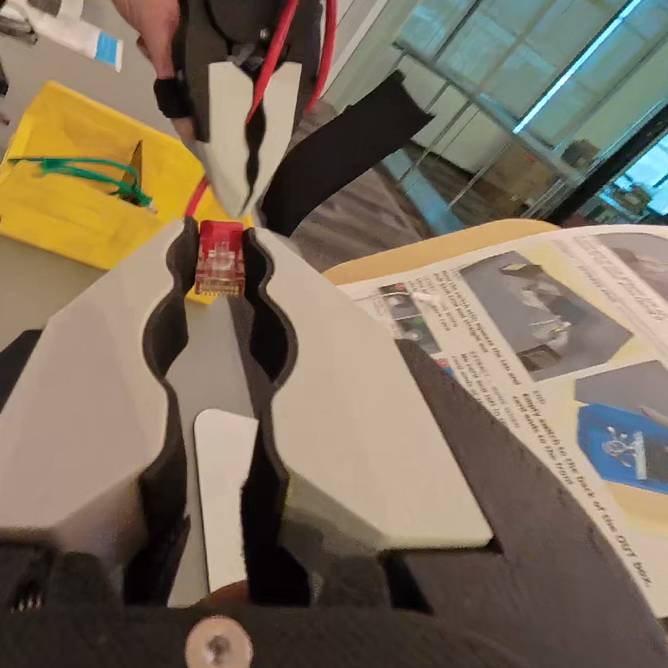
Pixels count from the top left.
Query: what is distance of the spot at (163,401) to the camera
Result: Approximately 7.8 centimetres.
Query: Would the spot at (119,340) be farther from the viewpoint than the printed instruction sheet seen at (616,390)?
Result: no
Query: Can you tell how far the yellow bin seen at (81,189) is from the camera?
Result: Approximately 48.9 centimetres.
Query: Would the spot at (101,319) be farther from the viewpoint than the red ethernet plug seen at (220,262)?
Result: no
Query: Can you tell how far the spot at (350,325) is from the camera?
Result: Depth: 10.0 centimetres.
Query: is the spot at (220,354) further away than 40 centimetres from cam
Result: yes
